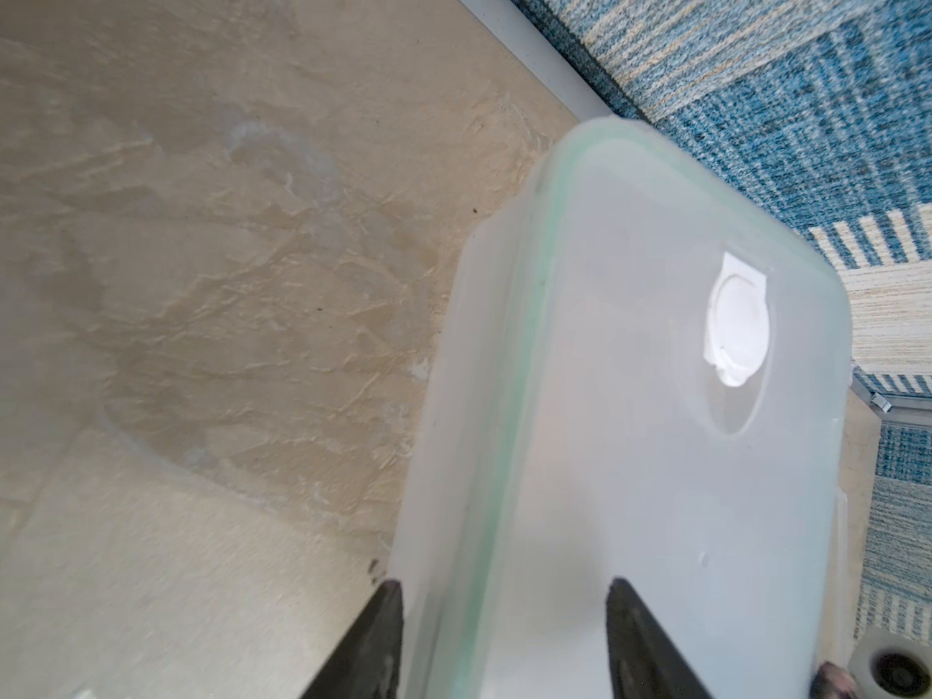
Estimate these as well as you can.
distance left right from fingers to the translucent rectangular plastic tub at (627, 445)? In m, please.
That's 0.033 m right.

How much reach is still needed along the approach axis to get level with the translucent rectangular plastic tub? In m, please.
Around 0.031 m forward.

